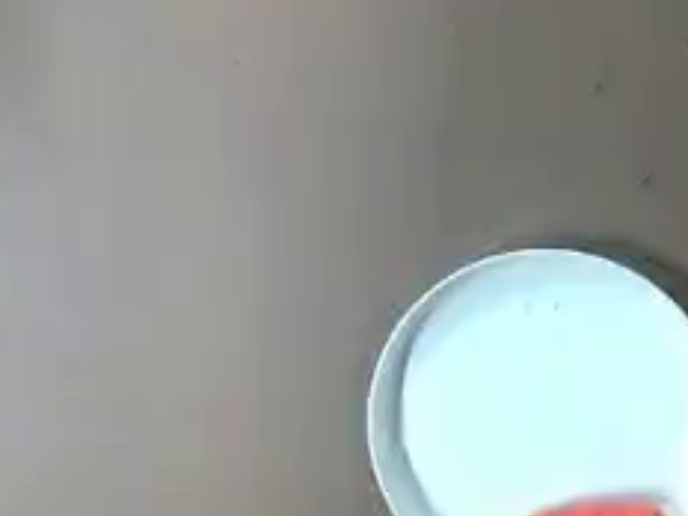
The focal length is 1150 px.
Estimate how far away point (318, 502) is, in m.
0.621
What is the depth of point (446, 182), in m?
0.607
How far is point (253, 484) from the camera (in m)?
0.623
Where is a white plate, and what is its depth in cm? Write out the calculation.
Location: (544, 381)
Edge pixels: (500, 257), (567, 500)
Span in the image = sqrt((567 - 500)^2 + (500 - 257)^2) = 252 px
True span: about 13.4 cm
Distance from the camera = focal length * true span / span in the image = 1150 * 13.4 / 252 = 61.2 cm
